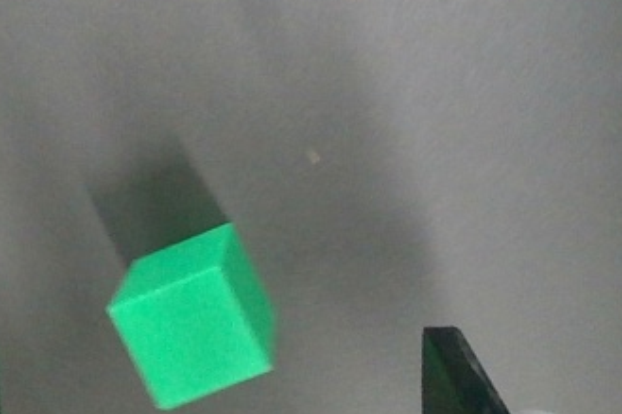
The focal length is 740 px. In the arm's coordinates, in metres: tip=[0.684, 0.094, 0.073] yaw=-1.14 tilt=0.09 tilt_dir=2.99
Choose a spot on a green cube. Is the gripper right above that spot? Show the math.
Green cube: pixel (190, 310)
Going straight down, the gripper lands at: (227, 297)
Gap right in the image ≈ -0.011 m
Gap up in the image ≈ -0.004 m
Image right, in the arm's axes = (cos(yaw), sin(yaw)) = (cos(-1.14), sin(-1.14)) = (0.418, -0.909)
Image up, in the arm's axes = (-sin(yaw), cos(yaw)) = (0.909, 0.418)
Move = gap right × image right + gap up × image up = -0.011 × (0.418, -0.909) + (-0.004) × (0.909, 0.418) = (-0.008, 0.008) m
Target = tip + move = (0.684, 0.094) + (-0.008, 0.008) = (0.676, 0.102) m
Distance to move = √((-0.008)² + 0.008²) = 0.011 m
Lined up (within 0.02 m)? 0.011 < 0.02, so yes
